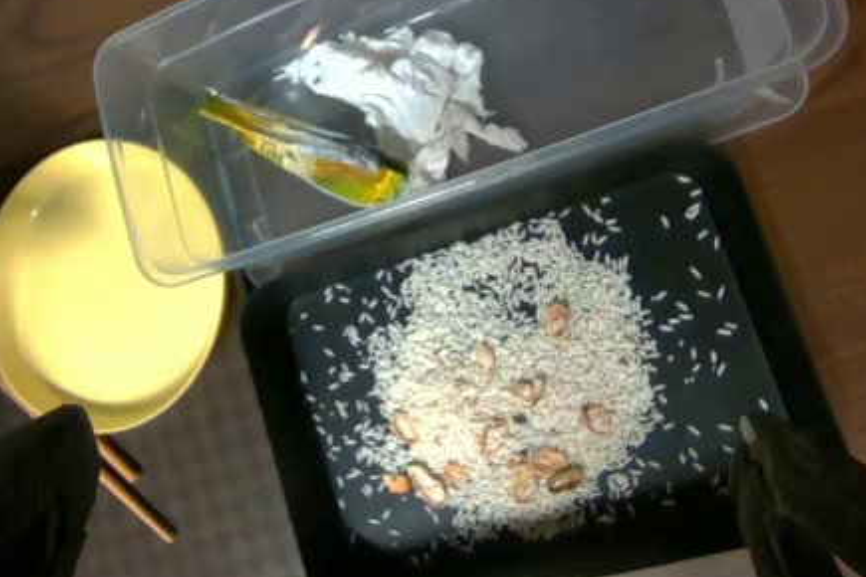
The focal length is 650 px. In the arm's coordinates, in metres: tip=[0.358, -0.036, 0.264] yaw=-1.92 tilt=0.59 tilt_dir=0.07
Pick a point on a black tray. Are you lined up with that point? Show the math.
Black tray: at (648, 186)
Where the gripper would land: (537, 343)
Gap right in the image ≈ 0.060 m
Gap up in the image ≈ 0.085 m
Image right, in the arm's axes = (cos(yaw), sin(yaw)) = (cos(-1.92), sin(-1.92)) = (-0.342, -0.940)
Image up, in the arm's axes = (-sin(yaw), cos(yaw)) = (0.940, -0.342)
Move = gap right · image right + gap up · image up = 0.060 · (-0.342, -0.940) + 0.085 · (0.940, -0.342) = (0.059, -0.085) m
New position = tip + move = (0.358, -0.036) + (0.059, -0.085) = (0.417, -0.121) m
Distance to move = √(0.059² + (-0.085)²) = 0.103 m
Lined up (within 0.02 m)? 0.103 ≥ 0.02, so no
